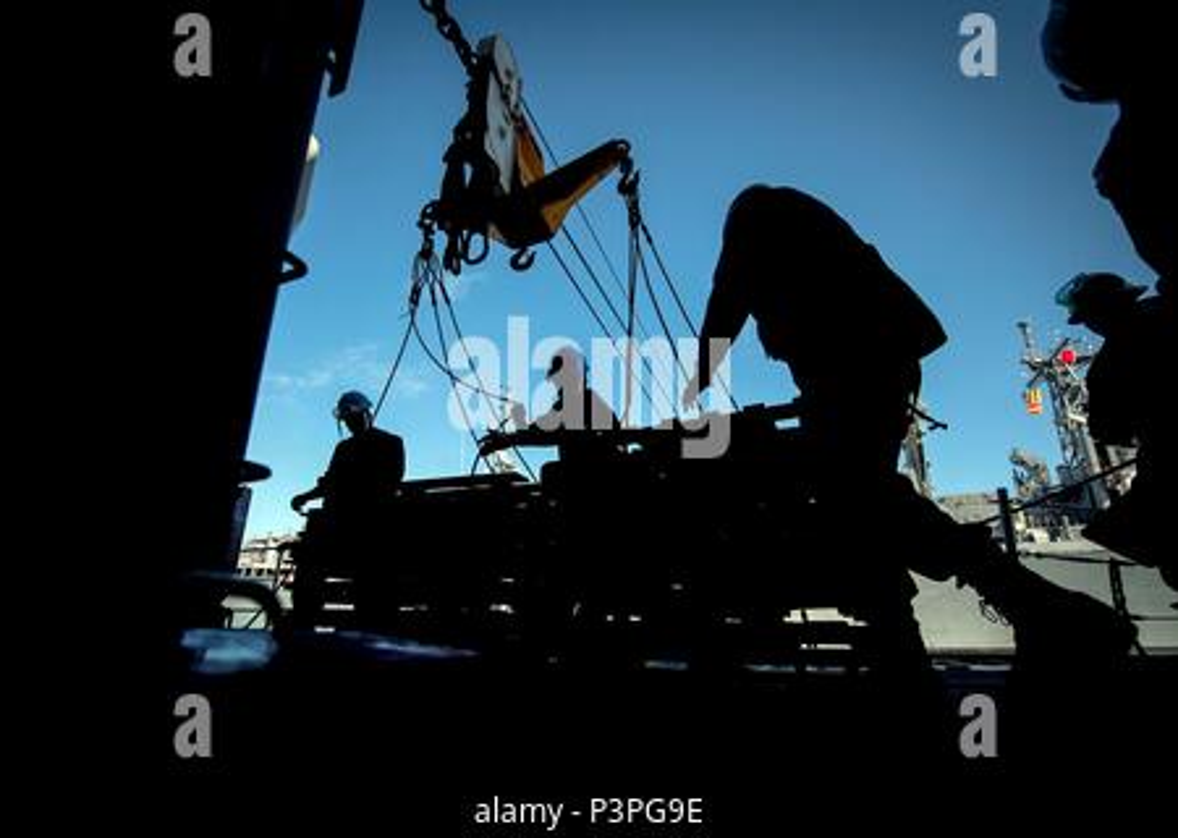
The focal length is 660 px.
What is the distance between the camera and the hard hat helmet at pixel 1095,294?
Approximately 206.2 centimetres

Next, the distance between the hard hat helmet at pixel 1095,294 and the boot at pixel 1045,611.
Approximately 124.8 centimetres

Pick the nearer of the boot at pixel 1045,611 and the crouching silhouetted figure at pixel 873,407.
The boot

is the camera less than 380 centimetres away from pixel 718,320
Yes

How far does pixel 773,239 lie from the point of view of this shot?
Approximately 185.8 centimetres

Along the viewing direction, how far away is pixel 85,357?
Approximately 76.6 centimetres

